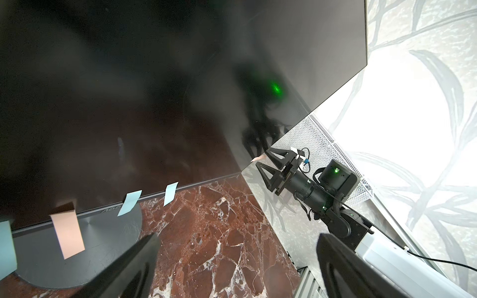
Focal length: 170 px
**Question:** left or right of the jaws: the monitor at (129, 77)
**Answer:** left

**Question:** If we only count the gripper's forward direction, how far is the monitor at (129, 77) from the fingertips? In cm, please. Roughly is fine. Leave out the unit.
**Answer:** 5

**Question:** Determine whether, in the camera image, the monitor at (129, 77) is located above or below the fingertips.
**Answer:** above

